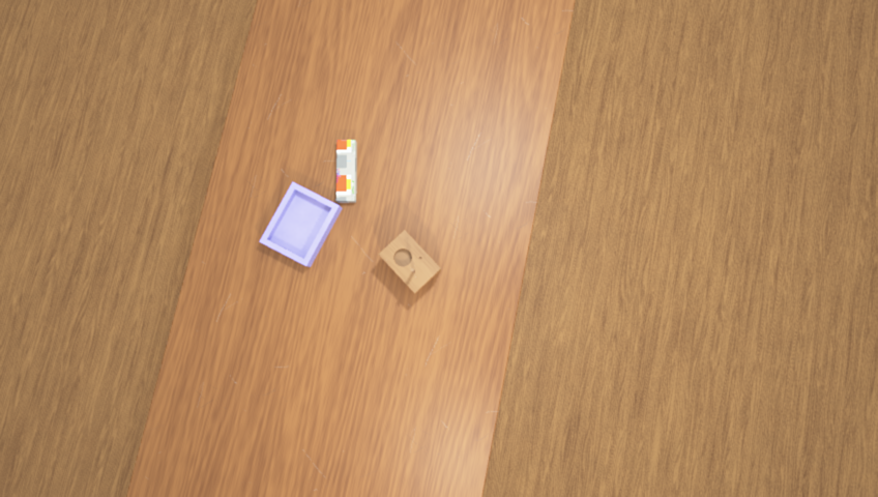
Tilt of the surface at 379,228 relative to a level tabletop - 0°
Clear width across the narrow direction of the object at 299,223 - 68 millimetres
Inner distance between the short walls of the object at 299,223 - 92 millimetres
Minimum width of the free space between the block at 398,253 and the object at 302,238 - 97 millimetres
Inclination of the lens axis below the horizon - 84°
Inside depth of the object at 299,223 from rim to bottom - 15 millimetres
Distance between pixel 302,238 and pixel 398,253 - 164 millimetres
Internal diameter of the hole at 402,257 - 28 millimetres
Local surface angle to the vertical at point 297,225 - 90°
